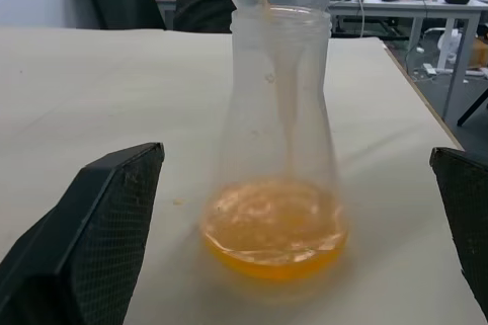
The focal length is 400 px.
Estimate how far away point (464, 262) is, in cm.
8.6
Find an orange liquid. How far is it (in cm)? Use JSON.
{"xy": [275, 244], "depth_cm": 21.7}
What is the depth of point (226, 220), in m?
0.228
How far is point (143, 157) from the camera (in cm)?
8.8
